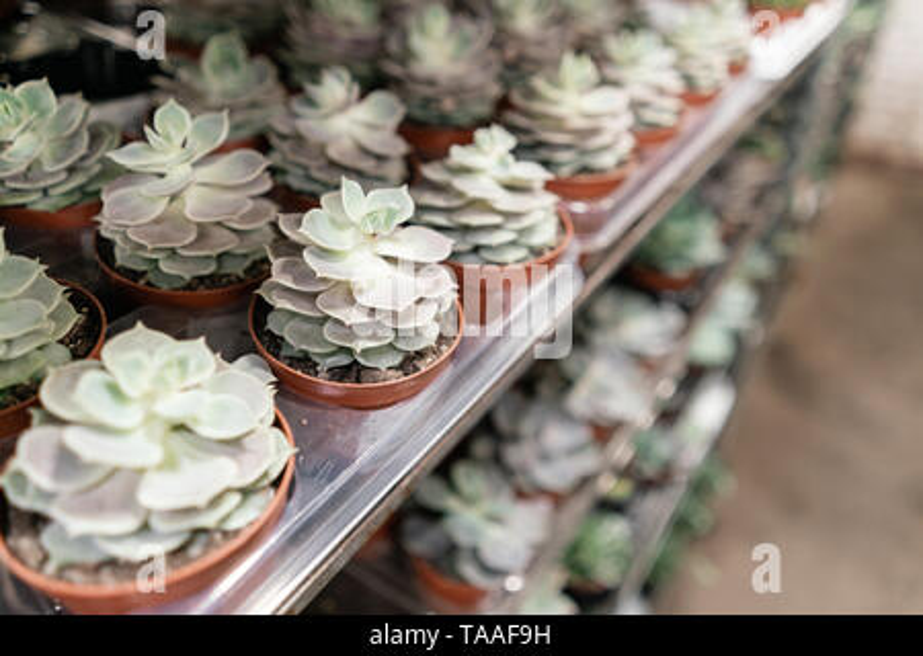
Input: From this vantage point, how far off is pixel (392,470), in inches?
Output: Somewhere near 20.8 inches.
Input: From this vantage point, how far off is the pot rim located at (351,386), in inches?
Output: Somewhere near 21.2 inches.
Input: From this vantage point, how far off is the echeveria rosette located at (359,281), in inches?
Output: Somewhere near 20.8 inches.
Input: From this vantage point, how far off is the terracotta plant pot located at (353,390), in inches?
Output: Somewhere near 21.3 inches.
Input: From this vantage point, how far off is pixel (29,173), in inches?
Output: Somewhere near 22.5 inches.
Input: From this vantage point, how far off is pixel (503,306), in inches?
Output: Somewhere near 24.8 inches.
